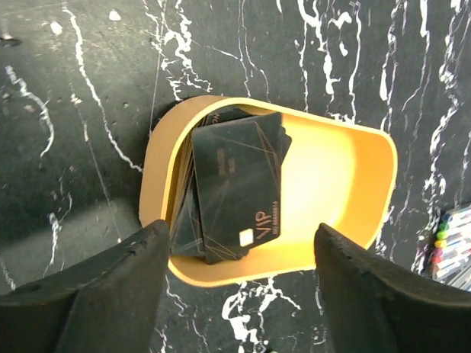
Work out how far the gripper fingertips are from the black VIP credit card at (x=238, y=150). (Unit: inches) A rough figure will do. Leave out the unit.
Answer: 2
